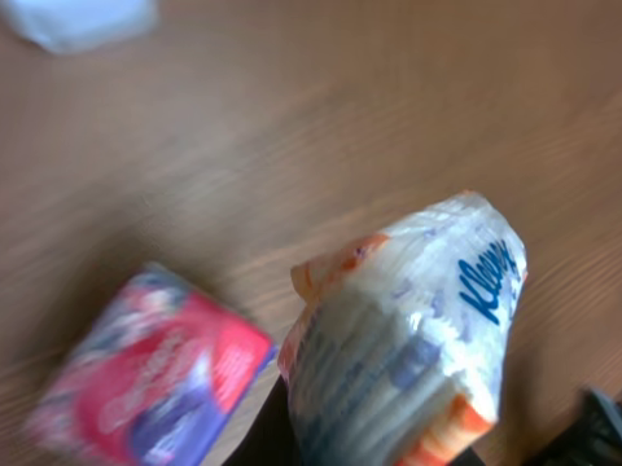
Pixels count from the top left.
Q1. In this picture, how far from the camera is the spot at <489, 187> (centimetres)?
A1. 47.1 cm.

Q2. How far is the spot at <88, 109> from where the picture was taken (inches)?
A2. 13.6 in.

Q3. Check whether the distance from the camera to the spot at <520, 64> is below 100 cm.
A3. Yes.

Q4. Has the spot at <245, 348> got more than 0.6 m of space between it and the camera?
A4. No.

